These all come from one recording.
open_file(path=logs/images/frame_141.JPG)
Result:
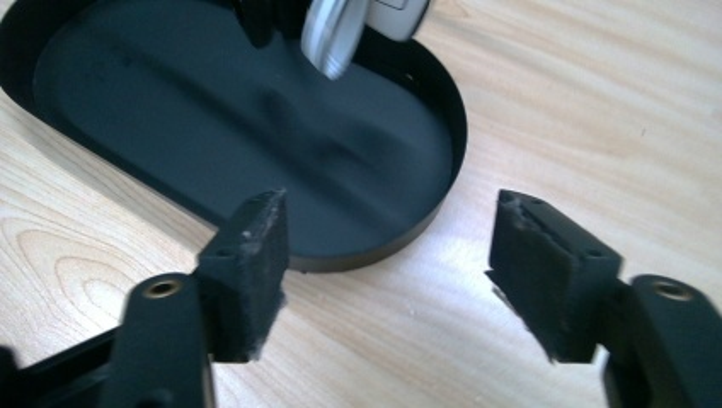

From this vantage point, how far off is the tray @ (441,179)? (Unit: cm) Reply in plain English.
Looking through the camera, the tray @ (441,179) is about 21.3 cm away.
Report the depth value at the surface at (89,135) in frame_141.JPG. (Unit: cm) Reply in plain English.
Looking through the camera, the surface at (89,135) in frame_141.JPG is about 22.4 cm away.
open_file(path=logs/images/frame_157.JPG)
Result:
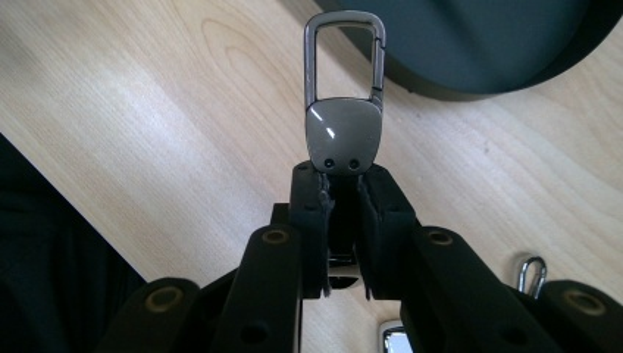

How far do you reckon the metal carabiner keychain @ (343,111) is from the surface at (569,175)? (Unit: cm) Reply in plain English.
The segment joining the metal carabiner keychain @ (343,111) and the surface at (569,175) has a length of 18.9 cm.
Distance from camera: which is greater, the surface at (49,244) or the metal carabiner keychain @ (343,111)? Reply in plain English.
For the surface at (49,244) versus the metal carabiner keychain @ (343,111), the deeper object is the surface at (49,244).
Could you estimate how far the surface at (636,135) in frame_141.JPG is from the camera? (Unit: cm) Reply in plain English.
The surface at (636,135) in frame_141.JPG sits 23.0 cm from the camera.
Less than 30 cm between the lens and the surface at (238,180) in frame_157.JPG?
yes
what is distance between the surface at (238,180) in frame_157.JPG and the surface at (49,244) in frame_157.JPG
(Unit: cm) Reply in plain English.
The real-world distance between the surface at (238,180) in frame_157.JPG and the surface at (49,244) in frame_157.JPG is approximately 17.1 cm.
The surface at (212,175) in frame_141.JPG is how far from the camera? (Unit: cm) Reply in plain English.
The camera is separated from the surface at (212,175) in frame_141.JPG by 21.3 cm.
